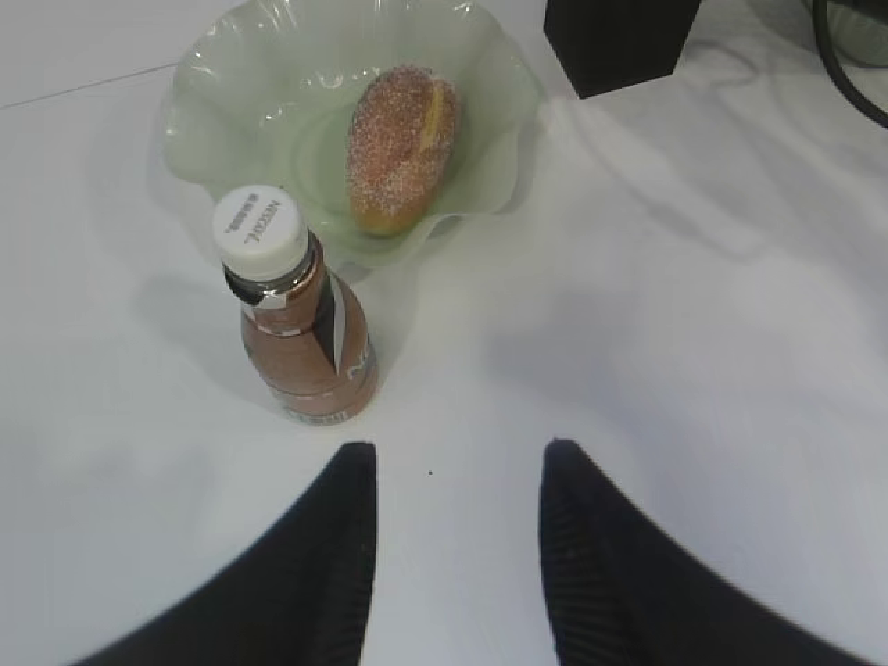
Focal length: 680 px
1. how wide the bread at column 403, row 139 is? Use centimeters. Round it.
Around 6 cm
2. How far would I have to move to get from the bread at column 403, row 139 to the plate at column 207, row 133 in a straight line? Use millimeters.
Around 120 mm
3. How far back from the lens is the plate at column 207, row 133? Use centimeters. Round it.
Around 41 cm
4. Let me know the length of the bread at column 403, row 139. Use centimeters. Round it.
Around 10 cm
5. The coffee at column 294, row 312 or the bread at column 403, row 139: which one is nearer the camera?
The coffee
